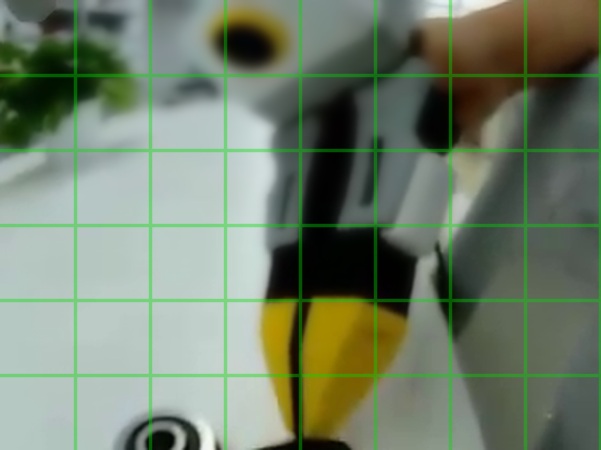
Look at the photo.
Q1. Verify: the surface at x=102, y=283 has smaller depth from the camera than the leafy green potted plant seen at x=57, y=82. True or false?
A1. true

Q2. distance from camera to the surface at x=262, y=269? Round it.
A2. around 28 cm

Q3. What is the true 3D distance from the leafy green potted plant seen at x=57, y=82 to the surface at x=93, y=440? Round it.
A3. around 69 cm

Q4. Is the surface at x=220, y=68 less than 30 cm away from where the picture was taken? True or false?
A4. true

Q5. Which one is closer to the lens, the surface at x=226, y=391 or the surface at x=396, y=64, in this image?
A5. the surface at x=396, y=64

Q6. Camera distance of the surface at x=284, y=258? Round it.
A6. around 15 cm

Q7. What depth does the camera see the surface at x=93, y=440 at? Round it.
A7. around 14 cm

